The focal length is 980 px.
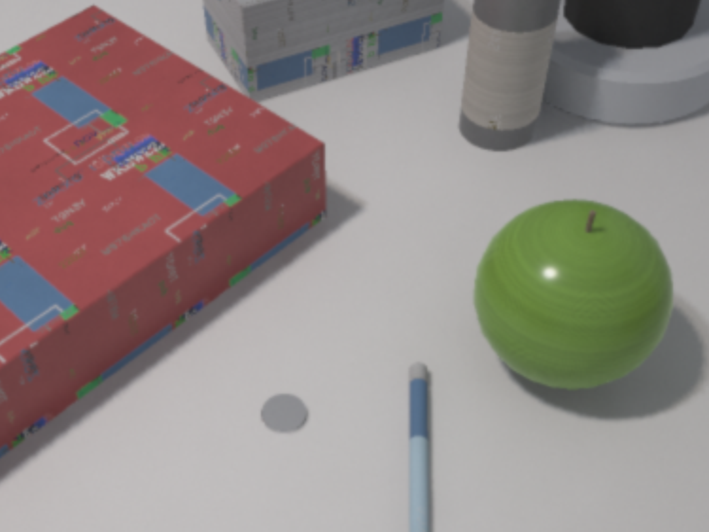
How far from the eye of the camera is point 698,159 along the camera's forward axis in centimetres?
55.4

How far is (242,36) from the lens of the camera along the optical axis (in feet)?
1.82

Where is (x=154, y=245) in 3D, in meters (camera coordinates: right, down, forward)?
(-0.090, -0.009, 0.433)

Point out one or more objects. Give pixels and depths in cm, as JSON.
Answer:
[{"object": "pen", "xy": [418, 466], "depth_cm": 40.7}]

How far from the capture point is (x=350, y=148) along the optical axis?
0.56 metres

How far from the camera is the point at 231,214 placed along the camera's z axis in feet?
1.49

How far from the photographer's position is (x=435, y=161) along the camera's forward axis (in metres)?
0.55

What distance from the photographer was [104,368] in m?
0.44

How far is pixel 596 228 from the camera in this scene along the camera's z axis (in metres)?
0.41

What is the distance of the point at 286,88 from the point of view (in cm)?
59.0
